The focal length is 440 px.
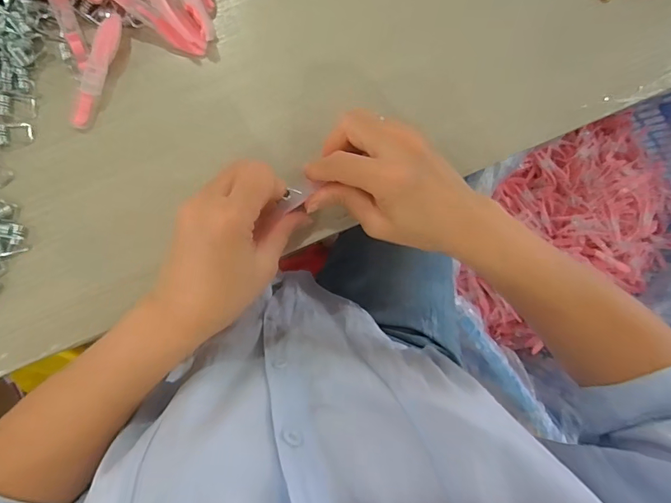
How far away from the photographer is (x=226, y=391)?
0.878ft

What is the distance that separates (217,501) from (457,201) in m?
0.207

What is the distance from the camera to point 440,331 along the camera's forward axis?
0.505m

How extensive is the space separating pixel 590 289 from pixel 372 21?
244 millimetres

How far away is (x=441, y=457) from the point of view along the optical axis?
0.730 feet

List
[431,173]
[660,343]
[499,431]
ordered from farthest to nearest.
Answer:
[660,343], [431,173], [499,431]

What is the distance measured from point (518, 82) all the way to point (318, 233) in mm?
198

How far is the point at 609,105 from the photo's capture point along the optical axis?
0.362 meters

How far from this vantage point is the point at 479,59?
1.118ft

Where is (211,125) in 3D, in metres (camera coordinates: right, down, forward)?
(-0.091, -0.092, 0.312)

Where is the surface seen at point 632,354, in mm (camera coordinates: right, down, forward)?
(191, 66, 298)

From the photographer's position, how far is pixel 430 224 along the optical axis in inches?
10.76

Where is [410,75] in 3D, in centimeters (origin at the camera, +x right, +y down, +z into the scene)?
(5.7, -13.6, 33.5)

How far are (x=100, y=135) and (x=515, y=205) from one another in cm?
73.8

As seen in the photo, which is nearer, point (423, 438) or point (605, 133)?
point (423, 438)

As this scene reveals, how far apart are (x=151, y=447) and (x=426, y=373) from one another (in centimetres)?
16.4

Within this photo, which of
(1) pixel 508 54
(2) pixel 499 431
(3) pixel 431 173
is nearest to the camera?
(2) pixel 499 431

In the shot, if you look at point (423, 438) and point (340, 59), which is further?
point (340, 59)

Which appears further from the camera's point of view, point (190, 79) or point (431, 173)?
point (190, 79)

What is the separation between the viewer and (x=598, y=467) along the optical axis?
28.5cm

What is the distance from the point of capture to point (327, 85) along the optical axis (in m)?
0.325

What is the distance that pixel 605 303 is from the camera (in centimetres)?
29.6

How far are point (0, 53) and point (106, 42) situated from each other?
0.071 m
